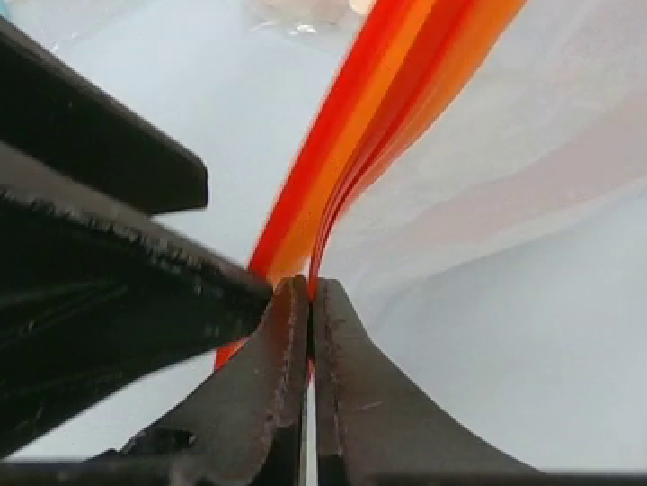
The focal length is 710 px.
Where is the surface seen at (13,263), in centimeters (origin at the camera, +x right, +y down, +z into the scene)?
(-4.4, 0.3, 10.0)

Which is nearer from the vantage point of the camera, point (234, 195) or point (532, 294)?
point (532, 294)

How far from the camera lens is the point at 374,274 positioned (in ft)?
1.358

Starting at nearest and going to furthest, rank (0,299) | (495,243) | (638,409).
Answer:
(0,299) → (638,409) → (495,243)

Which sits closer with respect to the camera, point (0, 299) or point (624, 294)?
point (0, 299)

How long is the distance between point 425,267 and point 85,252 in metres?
0.324

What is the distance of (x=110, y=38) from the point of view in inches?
24.67

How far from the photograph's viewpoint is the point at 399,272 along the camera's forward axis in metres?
0.415

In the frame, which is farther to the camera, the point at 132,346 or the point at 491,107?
the point at 491,107

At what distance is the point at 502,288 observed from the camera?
1.295 feet

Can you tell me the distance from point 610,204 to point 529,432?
0.154 m

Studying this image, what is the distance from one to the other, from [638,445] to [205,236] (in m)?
0.282

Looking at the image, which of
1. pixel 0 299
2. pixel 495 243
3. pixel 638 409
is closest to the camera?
pixel 0 299

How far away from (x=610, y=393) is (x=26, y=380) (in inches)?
11.89

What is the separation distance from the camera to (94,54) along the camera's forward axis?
2.016 ft

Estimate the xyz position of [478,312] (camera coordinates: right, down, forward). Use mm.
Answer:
(85, 38, 388)

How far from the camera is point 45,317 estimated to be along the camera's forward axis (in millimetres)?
108

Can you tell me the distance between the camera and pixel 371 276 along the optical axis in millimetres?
413

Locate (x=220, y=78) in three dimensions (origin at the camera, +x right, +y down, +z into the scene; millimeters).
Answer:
(-81, -127, 558)

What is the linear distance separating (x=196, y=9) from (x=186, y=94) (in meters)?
0.108

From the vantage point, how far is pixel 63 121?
17.1cm

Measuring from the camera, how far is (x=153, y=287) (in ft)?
0.374

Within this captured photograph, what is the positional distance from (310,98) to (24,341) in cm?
43.2
